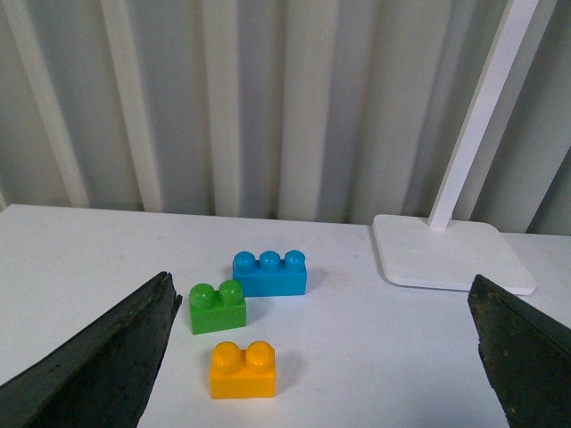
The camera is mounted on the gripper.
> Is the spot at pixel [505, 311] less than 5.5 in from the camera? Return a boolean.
true
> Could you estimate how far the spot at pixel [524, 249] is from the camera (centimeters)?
63.4 cm
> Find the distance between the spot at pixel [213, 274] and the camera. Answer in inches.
20.6 in
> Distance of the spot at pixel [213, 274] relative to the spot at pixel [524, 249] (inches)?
21.5 in
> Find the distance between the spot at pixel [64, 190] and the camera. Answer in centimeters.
72.0 cm
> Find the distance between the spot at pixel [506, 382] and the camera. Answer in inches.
3.3 in
